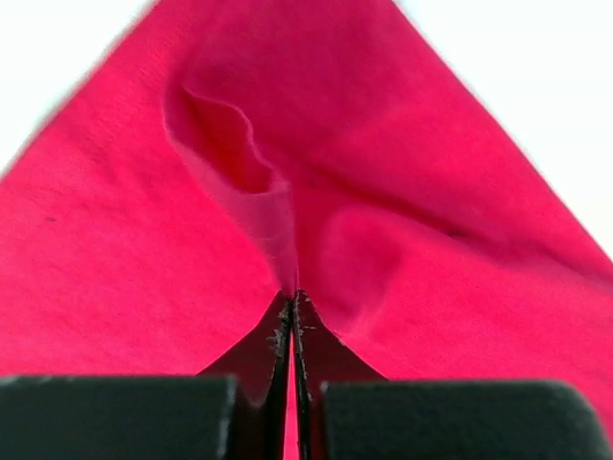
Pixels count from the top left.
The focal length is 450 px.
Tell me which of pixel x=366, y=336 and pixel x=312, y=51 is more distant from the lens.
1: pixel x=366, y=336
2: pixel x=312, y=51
1
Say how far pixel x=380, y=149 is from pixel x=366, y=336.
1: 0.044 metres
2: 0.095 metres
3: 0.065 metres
2
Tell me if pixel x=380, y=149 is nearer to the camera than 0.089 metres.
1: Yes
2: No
2
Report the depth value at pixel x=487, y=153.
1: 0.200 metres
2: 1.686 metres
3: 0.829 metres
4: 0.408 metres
1
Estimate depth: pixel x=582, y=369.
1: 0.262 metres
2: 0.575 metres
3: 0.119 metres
1
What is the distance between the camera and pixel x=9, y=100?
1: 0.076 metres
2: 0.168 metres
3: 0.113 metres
2
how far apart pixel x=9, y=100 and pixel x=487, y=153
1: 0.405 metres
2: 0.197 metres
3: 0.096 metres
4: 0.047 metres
2
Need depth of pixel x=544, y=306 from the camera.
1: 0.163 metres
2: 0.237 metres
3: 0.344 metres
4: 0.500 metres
2
